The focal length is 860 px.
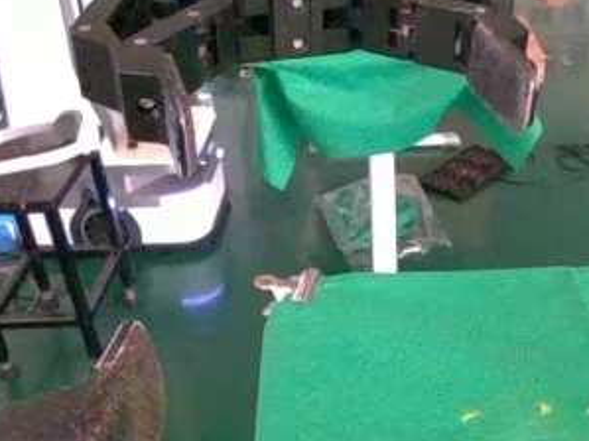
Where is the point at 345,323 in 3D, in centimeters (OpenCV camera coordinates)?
(5.4, 10.6, 86.9)

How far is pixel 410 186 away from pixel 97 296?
0.97m

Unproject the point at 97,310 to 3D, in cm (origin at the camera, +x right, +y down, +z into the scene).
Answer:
(-45.7, 21.5, 206.5)

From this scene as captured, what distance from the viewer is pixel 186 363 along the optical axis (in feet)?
6.47

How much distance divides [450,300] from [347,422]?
0.21 meters

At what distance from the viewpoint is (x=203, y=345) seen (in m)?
2.03

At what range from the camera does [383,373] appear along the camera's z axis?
0.80 m

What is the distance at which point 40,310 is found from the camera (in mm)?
2111

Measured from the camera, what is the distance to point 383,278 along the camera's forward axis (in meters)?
0.94

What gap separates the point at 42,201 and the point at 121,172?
2.081 feet

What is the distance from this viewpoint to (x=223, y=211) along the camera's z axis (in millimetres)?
2560

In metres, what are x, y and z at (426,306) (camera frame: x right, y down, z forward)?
(0.139, 0.090, 0.886)

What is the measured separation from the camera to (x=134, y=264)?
2.34 meters

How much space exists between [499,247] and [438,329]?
143.4 centimetres

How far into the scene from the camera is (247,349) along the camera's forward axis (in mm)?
2012

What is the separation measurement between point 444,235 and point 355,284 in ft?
4.60

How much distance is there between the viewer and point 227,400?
1.86 meters

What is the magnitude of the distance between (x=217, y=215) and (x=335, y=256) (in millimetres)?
396
